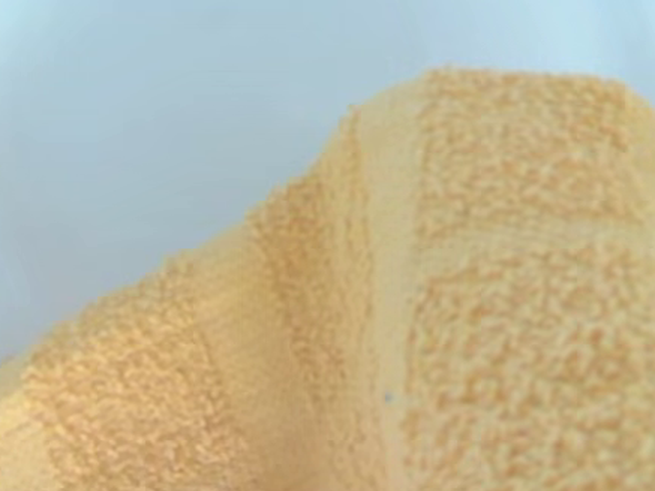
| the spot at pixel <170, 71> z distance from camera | 20.6 cm |
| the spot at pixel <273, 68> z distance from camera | 20.7 cm |
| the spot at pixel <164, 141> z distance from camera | 20.5 cm |
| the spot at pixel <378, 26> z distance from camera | 20.9 cm |
